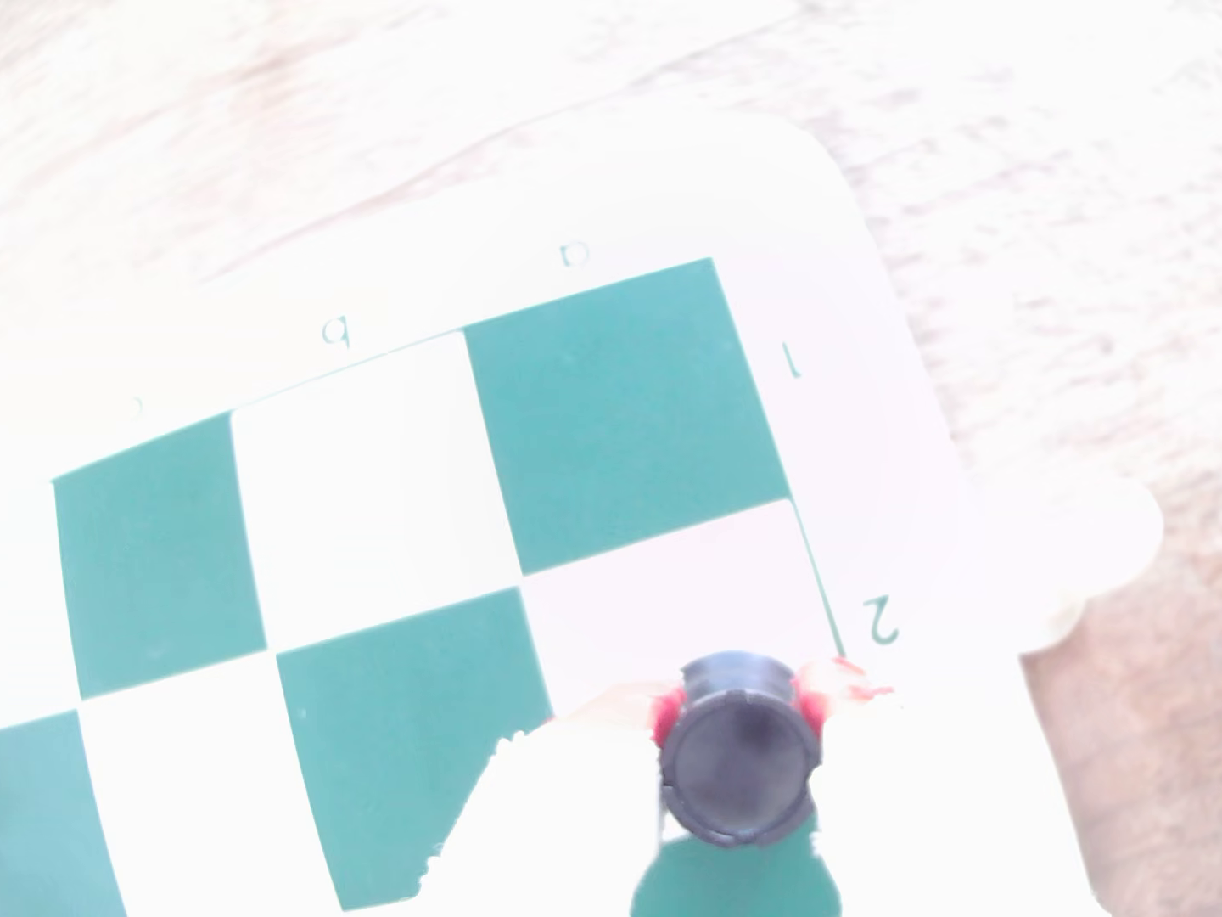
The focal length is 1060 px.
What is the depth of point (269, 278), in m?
0.149
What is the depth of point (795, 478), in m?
0.139
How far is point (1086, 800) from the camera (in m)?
0.127
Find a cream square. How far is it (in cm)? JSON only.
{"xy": [683, 591], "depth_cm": 13.5}
